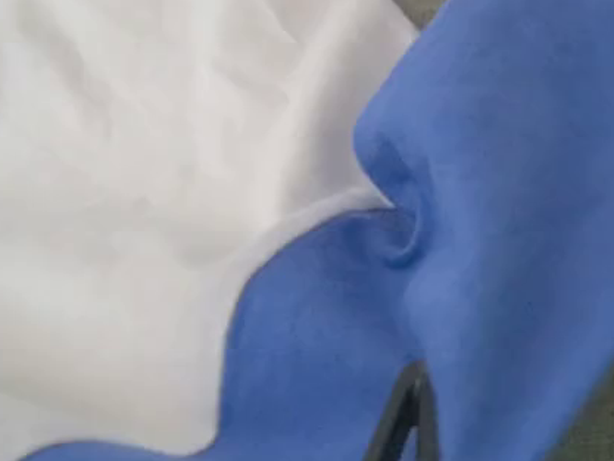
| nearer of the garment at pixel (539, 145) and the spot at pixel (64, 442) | garment at pixel (539, 145) |
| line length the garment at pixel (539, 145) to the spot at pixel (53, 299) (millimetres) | 124 |
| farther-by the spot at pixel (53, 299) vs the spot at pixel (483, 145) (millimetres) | 70 |
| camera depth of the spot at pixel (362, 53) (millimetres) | 196 |
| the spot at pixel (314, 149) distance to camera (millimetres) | 181 |
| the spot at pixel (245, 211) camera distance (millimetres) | 182 |
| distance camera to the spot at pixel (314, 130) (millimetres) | 184 |
